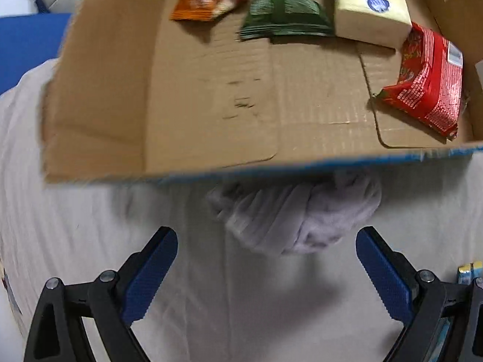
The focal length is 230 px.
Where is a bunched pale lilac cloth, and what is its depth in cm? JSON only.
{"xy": [293, 214], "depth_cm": 15.9}
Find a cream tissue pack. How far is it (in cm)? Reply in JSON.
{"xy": [371, 0], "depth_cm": 12.4}
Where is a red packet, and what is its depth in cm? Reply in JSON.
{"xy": [426, 85], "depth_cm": 12.5}
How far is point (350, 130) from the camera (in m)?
0.160
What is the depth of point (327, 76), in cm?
16.7
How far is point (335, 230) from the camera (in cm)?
15.2
